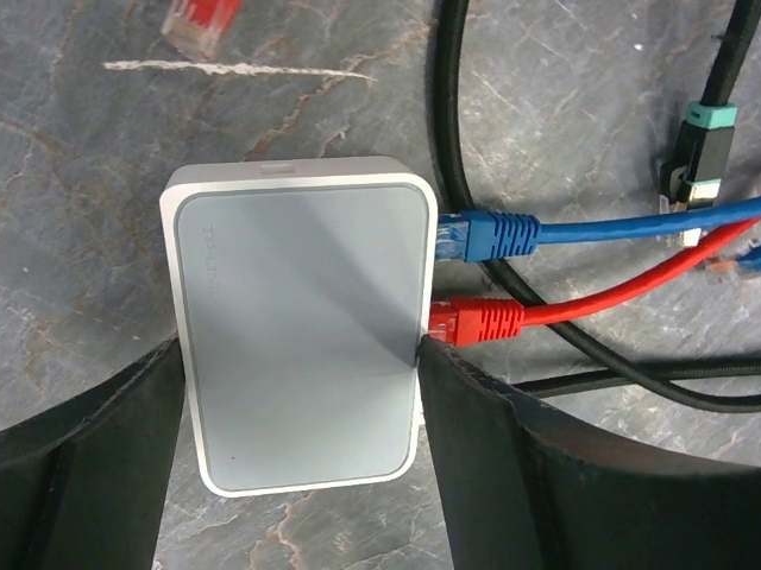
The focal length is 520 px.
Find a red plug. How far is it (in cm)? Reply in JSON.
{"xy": [467, 321], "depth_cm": 15.4}
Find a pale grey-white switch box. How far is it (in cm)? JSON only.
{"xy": [300, 236], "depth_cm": 12.8}
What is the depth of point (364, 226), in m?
0.13
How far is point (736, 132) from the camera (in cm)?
15.7
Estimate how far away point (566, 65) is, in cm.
14.2
